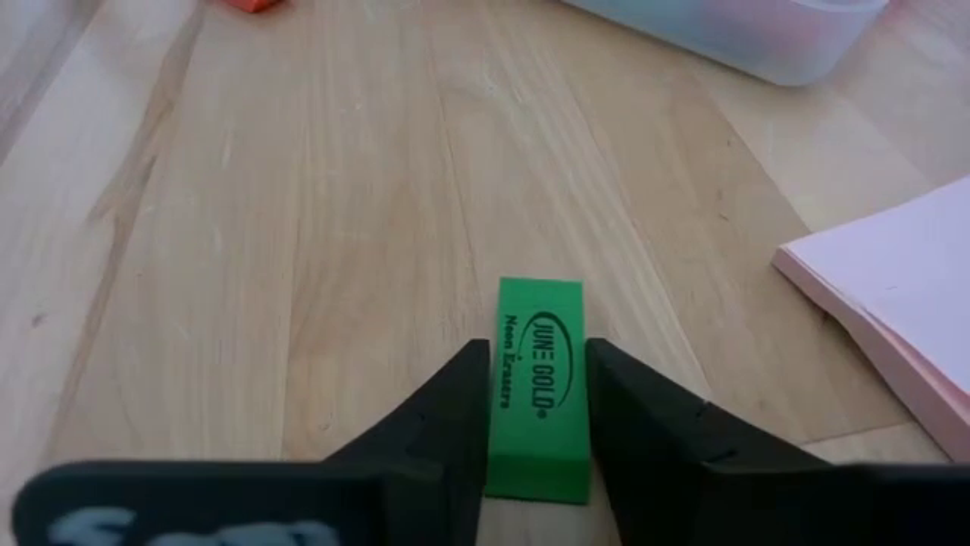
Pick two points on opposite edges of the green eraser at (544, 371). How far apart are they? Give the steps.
True span ~ 4.5 cm
Edge pixels: (537, 501), (549, 280)
Span in pixels = sqrt((549 - 537)**2 + (501 - 280)**2) = 221 px
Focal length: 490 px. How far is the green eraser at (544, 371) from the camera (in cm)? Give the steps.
Depth = focal length * true span / span in pixels = 490 * 4.5 / 221 = 10.0 cm
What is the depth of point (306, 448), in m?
0.090
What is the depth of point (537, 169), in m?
0.134
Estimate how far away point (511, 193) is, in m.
0.129
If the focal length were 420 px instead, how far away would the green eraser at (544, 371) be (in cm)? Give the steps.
Depth = focal length * true span / span in pixels = 420 * 4.5 / 221 = 8.6 cm
